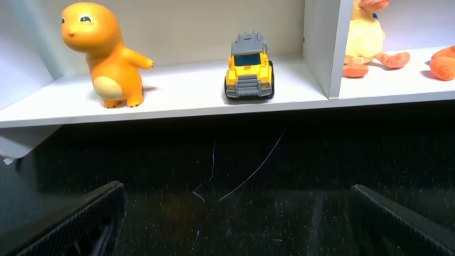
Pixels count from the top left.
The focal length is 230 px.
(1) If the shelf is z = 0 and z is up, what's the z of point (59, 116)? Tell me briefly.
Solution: Measured up from the shelf, point (59, 116) is at 0.0 cm.
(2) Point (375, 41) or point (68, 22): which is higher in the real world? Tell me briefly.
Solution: The one that's higher is point (68, 22).
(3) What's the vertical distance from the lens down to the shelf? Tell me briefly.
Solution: The lens's height over the shelf is 14.7 cm.
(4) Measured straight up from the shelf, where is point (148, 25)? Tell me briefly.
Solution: Measured up from the shelf, point (148, 25) is at 7.8 cm.
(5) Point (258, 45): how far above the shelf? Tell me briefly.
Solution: Measured up from the shelf, point (258, 45) is at 6.5 cm.
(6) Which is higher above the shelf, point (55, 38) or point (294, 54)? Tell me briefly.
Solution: The one that's higher is point (55, 38).
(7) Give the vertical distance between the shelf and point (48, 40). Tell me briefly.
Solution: Relative to the shelf, the height of point (48, 40) is 7.6 cm.
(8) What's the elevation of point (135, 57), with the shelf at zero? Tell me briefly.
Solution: Relative to the shelf, the height of point (135, 57) is 6.6 cm.
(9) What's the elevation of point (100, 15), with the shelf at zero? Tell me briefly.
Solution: Point (100, 15) is 12.4 cm above the shelf.
